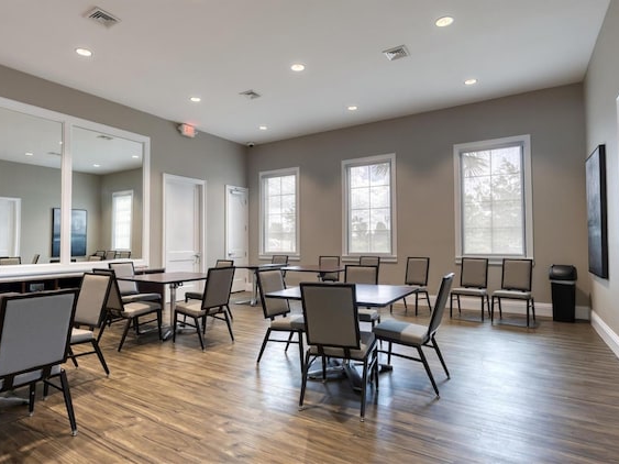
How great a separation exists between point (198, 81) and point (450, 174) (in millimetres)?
4241

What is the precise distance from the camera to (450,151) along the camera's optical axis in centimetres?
633

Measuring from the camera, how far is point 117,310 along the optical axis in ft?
12.9

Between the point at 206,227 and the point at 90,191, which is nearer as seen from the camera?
the point at 90,191

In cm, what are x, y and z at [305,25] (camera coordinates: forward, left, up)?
(385, 5, 213)

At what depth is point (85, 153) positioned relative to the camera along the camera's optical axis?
18.0ft

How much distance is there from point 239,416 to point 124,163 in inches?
199

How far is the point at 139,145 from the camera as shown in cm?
629

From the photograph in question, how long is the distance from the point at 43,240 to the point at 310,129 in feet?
16.2

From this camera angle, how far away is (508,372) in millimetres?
3246

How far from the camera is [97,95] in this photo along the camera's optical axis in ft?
18.3

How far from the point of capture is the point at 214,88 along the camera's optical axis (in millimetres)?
5446

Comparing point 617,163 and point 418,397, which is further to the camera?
point 617,163

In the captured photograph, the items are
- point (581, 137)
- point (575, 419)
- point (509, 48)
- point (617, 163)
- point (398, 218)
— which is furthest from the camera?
point (398, 218)

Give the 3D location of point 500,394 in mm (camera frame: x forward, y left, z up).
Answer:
(2785, -1421, -1205)

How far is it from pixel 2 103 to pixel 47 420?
13.6 ft

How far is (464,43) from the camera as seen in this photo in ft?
13.9

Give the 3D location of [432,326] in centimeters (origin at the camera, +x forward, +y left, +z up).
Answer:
(287, -94, -72)

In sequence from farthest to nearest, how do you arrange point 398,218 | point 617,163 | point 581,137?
point 398,218, point 581,137, point 617,163

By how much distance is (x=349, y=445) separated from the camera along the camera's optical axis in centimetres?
209

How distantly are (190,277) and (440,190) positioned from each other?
4320 millimetres

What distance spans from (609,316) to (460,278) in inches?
87.4

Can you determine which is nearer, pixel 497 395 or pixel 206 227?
pixel 497 395
